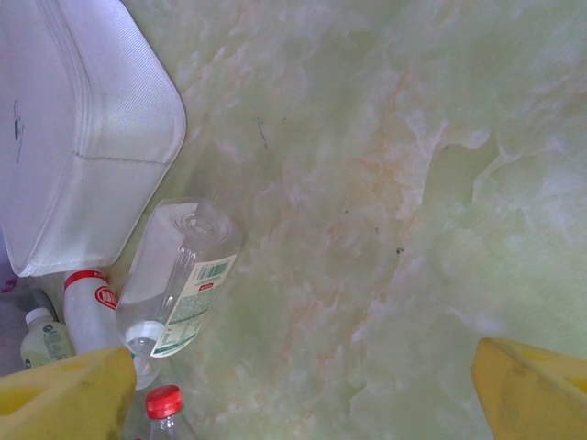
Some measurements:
Could you estimate how far the spot at pixel [427, 321] is from the camera? Report lengths in centimetres.
19.9 cm, roughly.
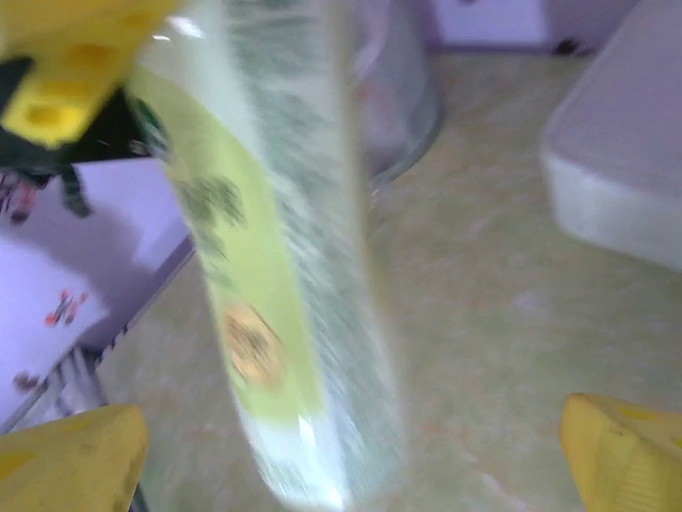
Could you estimate how far the spot at pixel [87, 466] is from the camera? Report lengths in centimetres.
7.5 cm, roughly.
